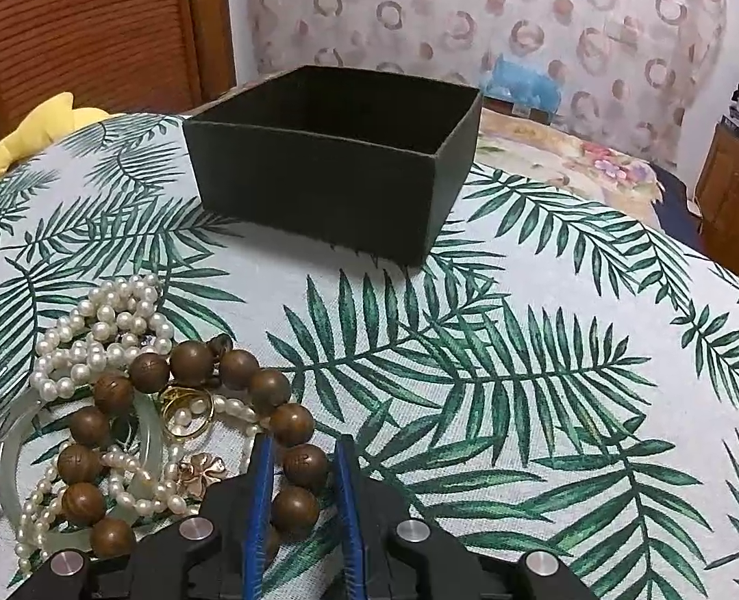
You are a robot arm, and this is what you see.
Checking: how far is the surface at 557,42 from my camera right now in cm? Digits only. 151.5
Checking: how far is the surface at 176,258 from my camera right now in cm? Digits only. 19.5
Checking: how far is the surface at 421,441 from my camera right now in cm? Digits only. 13.3
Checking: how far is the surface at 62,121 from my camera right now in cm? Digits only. 52.3
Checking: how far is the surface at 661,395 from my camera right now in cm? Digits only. 15.0
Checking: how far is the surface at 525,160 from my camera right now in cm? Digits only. 101.8
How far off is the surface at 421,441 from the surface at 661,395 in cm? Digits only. 11.4
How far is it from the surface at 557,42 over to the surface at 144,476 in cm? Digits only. 209.9
